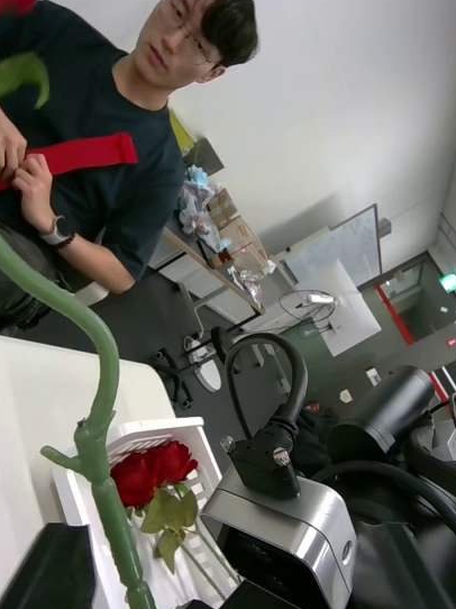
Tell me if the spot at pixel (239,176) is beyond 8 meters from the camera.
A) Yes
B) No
B) No
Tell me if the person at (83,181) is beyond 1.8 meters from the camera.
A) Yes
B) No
B) No
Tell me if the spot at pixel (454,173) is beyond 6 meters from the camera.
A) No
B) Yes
A) No
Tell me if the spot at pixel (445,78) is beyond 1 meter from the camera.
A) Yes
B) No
A) Yes
